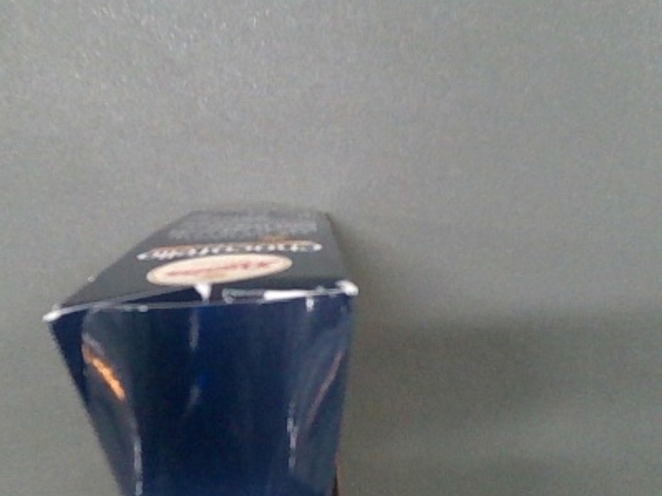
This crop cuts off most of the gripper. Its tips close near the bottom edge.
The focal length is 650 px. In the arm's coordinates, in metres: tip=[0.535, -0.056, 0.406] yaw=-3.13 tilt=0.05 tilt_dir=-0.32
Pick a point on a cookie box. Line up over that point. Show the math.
Cookie box: pixel (219, 452)
Spot straight below the gripper: (265, 420)
Error right in the picture ≈ 0.004 m
Error up in the picture ≈ 0.041 m (measured parallel to the ground, though from here the point appears below the landing spot)
Picture right, in the arm's axes = (cos(yaw), sin(yaw)) = (cos(-3.13), sin(-3.13)) = (-1.000, -0.012)
Picture up, in the arm's axes = (-sin(yaw), cos(yaw)) = (0.012, -1.000)
Move = error right · picture right + error up · picture up = 0.004 · (-1.000, -0.012) + 0.041 · (0.012, -1.000) = (-0.004, -0.041) m
New position = tip + move = (0.535, -0.056) + (-0.004, -0.041) = (0.531, -0.097) m
Length of the move = √((-0.004)² + (-0.041)²) = 0.041 m
Already lined up (within 0.02 m)? 0.041 ≥ 0.02, so no
